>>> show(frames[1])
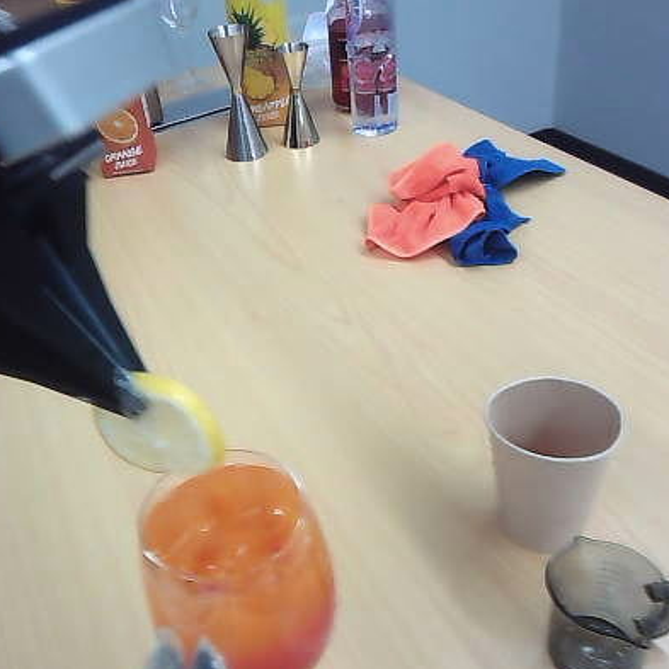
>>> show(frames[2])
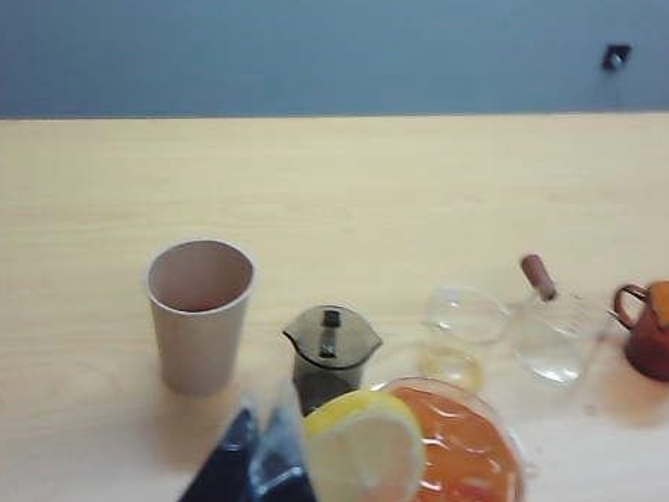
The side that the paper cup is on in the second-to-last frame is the right.
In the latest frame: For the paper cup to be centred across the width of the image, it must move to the right.
